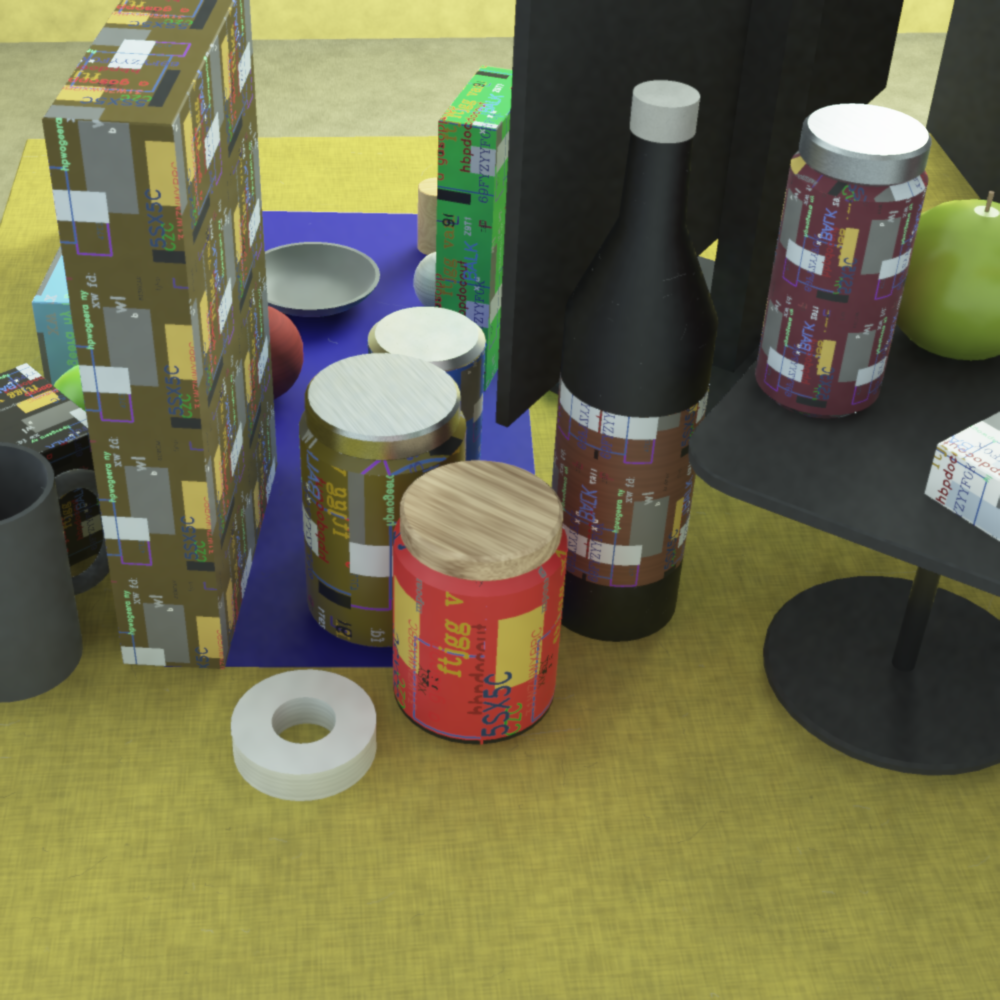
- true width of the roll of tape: 2.8 inches.
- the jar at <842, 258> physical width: 2.3 inches.
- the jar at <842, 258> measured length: 5.6 inches.
